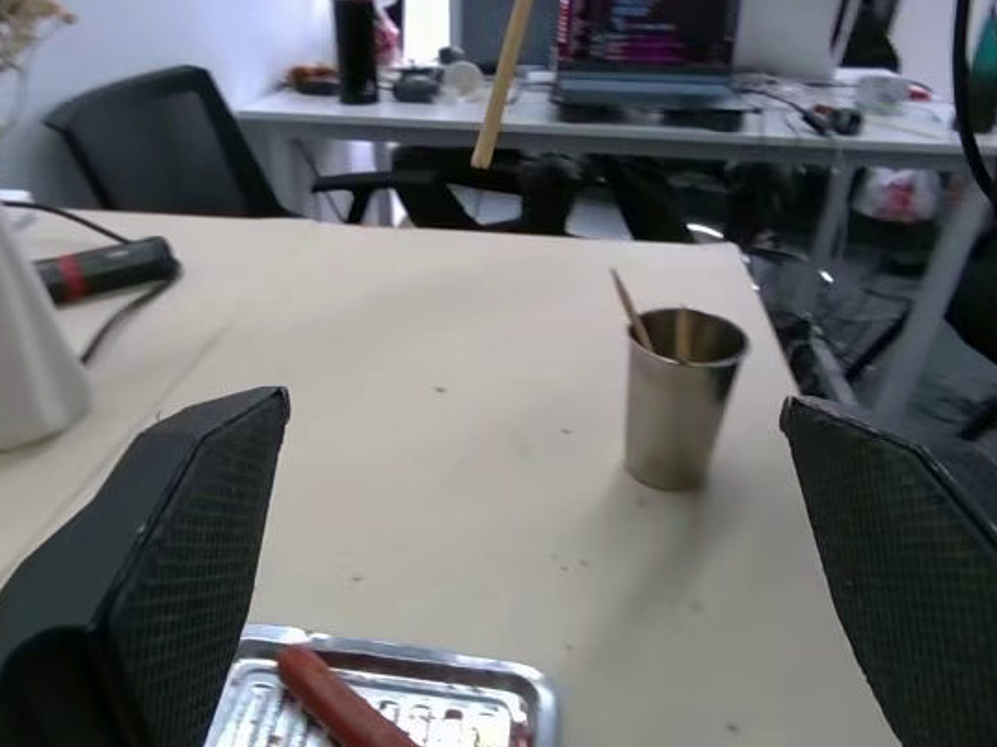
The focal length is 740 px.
Query: Whats the length of the cup
Result: Estimated 4 inches.
Query: What's the distance to the cup from the camera position?
Result: 14 inches from the camera.
Query: 0.9 inches wide hole, the cup pass or not
Answer yes or no.
Result: no
